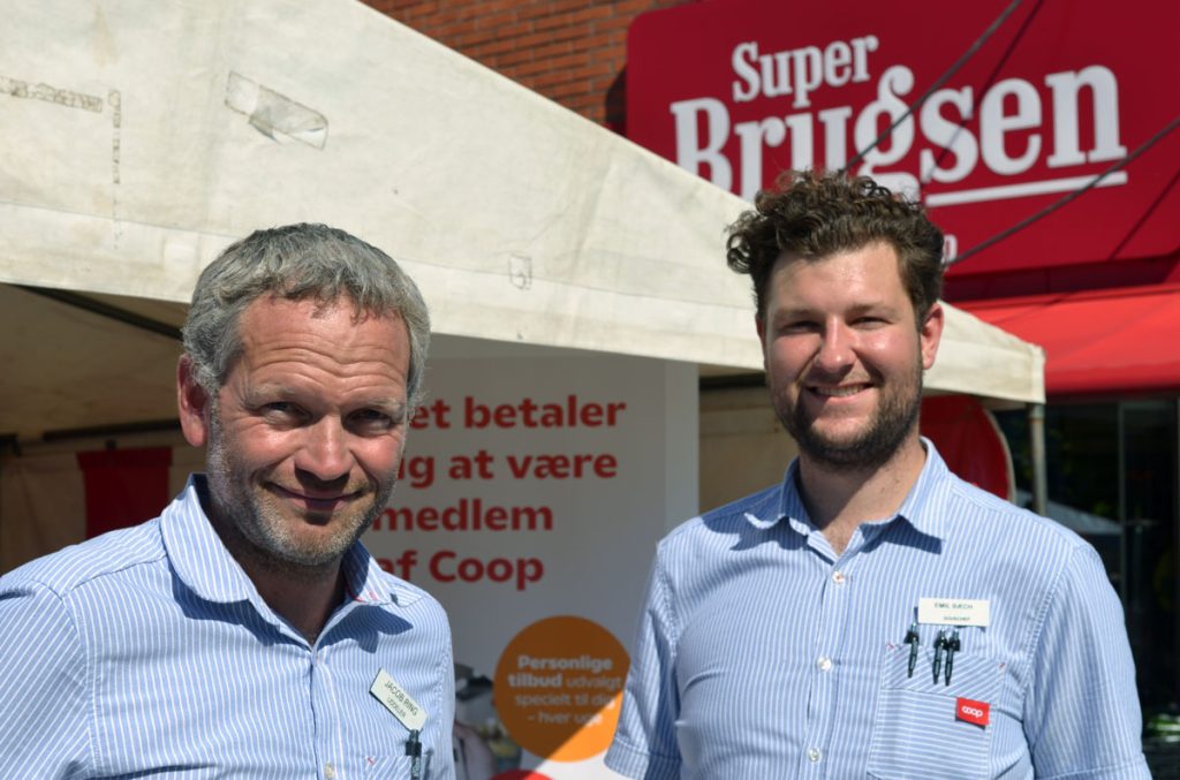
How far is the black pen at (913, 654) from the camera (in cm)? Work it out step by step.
Opposite edges: (911, 623), (911, 676)
Actual size parallel to the image plane ≈ 8.3 cm
Size in pixels = 676 - 623 = 53 px
Focal length ≈ 1210 px
Depth = focal length * actual size / size in pixels = 1210 * 8.3 / 53 = 189.5 cm
